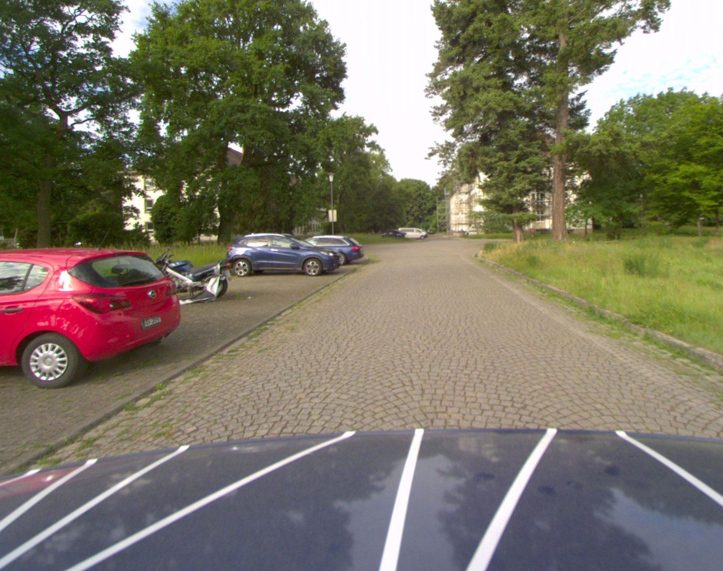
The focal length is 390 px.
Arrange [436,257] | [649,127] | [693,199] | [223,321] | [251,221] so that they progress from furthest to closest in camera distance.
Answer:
[251,221] > [649,127] > [693,199] > [436,257] > [223,321]

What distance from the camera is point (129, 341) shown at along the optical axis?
520cm

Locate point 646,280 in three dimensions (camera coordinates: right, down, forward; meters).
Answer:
(7.15, -0.08, 8.87)

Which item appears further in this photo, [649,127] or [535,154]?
[649,127]

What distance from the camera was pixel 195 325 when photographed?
27.0ft

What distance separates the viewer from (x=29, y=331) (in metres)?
4.80

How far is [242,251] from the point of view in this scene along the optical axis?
15.2 m

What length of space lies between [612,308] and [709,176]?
29.3 meters

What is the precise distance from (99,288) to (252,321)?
349 cm

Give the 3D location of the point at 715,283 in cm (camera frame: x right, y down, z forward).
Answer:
(883, 1, 858)

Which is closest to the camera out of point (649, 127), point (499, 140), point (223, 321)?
point (223, 321)

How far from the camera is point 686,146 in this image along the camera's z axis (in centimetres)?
2596

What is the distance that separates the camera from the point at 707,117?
25.3 meters

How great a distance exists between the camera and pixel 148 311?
5.54m

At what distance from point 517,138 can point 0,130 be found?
26.1 m

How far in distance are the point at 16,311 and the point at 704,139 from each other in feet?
128

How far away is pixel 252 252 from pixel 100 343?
10391 mm

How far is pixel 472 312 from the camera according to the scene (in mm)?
7777

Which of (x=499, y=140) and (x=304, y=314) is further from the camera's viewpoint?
(x=499, y=140)

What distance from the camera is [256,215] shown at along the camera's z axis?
176 feet

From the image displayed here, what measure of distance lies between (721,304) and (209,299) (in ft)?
35.2

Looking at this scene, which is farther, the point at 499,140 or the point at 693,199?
the point at 693,199

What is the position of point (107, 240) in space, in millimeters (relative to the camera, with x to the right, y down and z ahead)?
(-19435, -3800, 34059)
